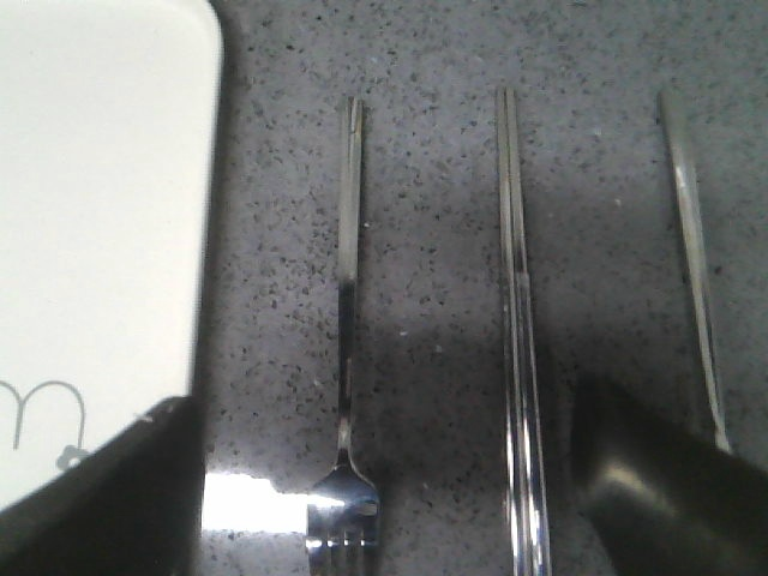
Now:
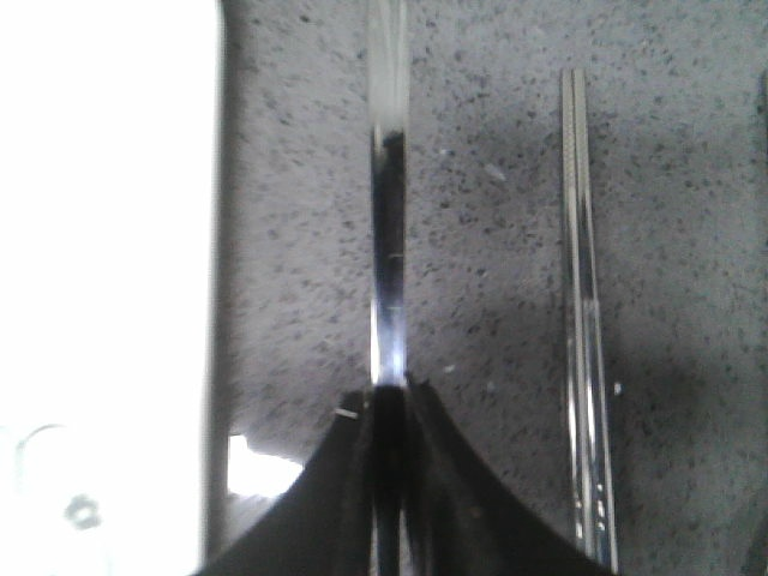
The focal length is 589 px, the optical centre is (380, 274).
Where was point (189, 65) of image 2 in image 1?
[189, 80]
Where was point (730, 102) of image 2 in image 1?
[633, 115]
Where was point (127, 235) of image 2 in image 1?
[132, 218]
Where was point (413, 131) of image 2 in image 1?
[376, 135]
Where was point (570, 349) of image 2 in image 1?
[506, 314]
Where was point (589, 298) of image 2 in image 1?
[521, 271]
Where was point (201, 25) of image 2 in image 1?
[200, 49]
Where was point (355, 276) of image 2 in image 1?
[325, 254]
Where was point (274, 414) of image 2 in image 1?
[252, 371]
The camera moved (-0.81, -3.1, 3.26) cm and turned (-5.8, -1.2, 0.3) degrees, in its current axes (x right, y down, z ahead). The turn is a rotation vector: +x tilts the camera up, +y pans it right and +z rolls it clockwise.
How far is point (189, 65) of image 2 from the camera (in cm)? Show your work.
Match in image 1: (189, 80)
Lens distortion: small
With the camera's turn undone = (189, 80) rotated by (5.8, 1.2, -0.3) degrees = (194, 14)
Parallax in y = 14 − 65 = -51 px
Pixels from centre = 14 − 274 = -260 px
Depth = (focal length × move down − pixels from centre × move ahead) / parallax = (589 × (-3.1) − (-260) × 3.26) / (-51) = (-1825.9 − (-847.6)) / (-51) = -978.3 / (-51) = 19.2 cm
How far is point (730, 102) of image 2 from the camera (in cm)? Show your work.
Match in image 1: (633, 115)
Lens distortion: small
With the camera's turn undone = (633, 115) rotated by (5.8, 1.2, -0.3) degrees = (656, 46)
Parallax in x = 656 − 730 = -74 px
Pixels from centre = 656 − 380 = 276 px
Depth = (focal length × move right − pixels from centre × move ahead) / parallax = (589 × (-0.81) − 276 × 3.26) / (-74) = (-477.09 − 899.76) / (-74) = -1376.85 / (-74) = 18.6 cm
